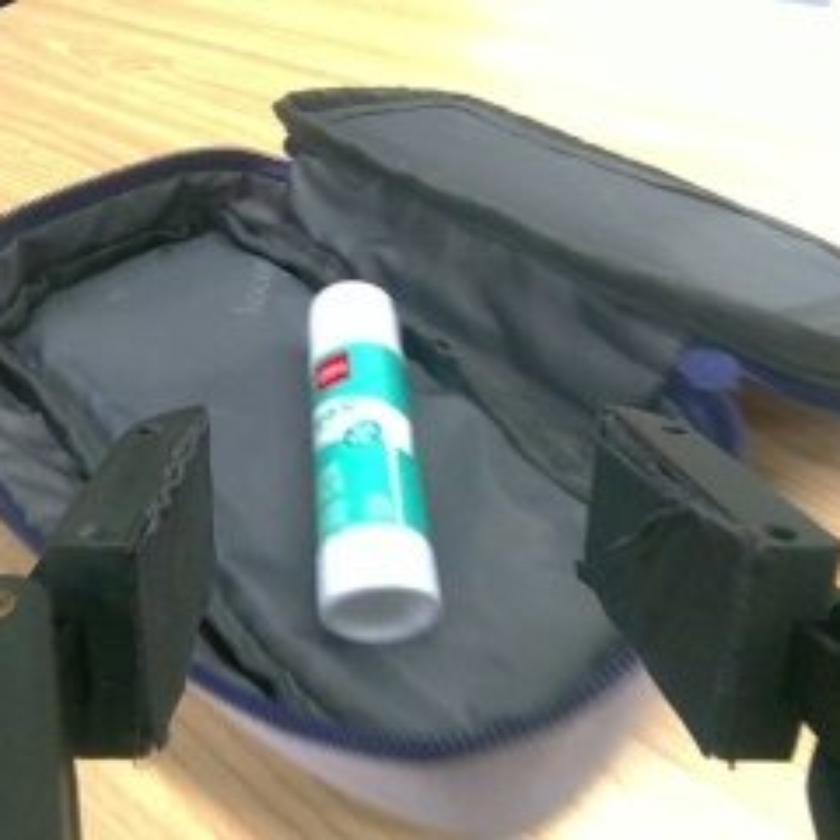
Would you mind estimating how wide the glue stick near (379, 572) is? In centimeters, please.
around 2.2 cm
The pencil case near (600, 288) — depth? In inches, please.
around 7.3 in
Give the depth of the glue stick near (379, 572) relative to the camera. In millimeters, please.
around 153 mm
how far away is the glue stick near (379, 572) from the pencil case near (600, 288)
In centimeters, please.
around 9.0 cm
